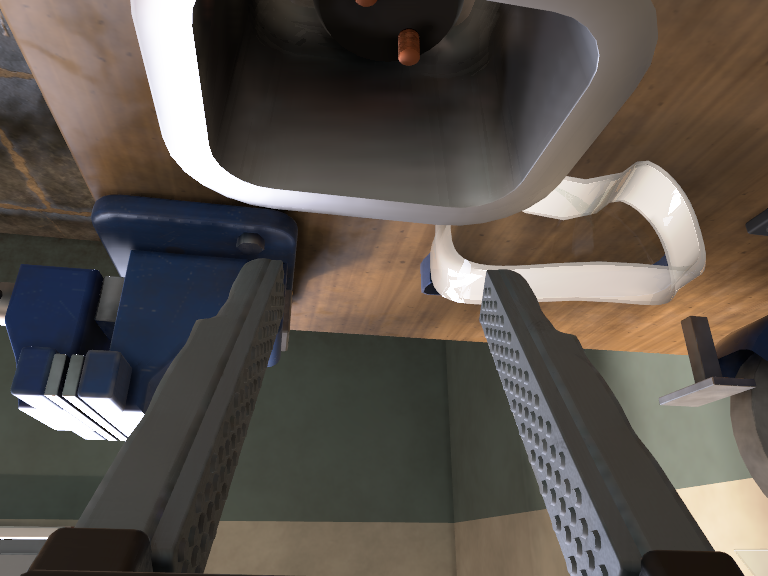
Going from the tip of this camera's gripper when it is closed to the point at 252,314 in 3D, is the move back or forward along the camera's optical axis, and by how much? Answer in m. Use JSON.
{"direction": "back", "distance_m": 0.036}

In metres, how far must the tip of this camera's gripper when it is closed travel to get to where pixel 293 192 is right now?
0.067

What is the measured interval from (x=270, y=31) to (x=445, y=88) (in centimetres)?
7.5

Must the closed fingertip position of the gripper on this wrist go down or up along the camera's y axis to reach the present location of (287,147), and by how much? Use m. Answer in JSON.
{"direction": "up", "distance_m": 0.054}

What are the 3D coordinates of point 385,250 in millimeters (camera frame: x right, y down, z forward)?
(1, -28, 421)

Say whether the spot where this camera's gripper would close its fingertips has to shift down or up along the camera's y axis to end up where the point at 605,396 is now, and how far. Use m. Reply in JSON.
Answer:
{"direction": "down", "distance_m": 0.020}

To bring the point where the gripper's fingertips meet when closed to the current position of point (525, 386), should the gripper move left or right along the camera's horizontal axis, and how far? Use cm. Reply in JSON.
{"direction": "right", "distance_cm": 3.0}

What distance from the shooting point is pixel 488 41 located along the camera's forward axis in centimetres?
23.5

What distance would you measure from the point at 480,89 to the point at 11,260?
2.103m

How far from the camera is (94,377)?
0.318 m

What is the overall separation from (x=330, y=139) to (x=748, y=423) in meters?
0.365

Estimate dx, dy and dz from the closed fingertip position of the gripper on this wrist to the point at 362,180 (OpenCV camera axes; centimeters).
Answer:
(-0.8, -4.2, 5.0)

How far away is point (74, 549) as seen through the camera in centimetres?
6.9

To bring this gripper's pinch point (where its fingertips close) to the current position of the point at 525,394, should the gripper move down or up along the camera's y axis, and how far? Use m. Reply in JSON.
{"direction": "down", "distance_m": 0.022}

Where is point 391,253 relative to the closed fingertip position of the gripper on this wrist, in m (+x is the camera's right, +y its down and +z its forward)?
(0.006, -0.026, 0.257)

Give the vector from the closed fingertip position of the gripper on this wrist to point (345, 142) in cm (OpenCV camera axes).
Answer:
(-1.5, -5.8, 5.5)

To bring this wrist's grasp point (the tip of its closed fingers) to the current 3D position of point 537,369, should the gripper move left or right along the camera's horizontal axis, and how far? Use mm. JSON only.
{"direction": "right", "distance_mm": 32}

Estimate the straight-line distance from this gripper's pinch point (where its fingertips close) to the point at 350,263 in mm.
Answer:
273

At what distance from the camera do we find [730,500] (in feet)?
2.397

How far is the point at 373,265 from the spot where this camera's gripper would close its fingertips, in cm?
27.5
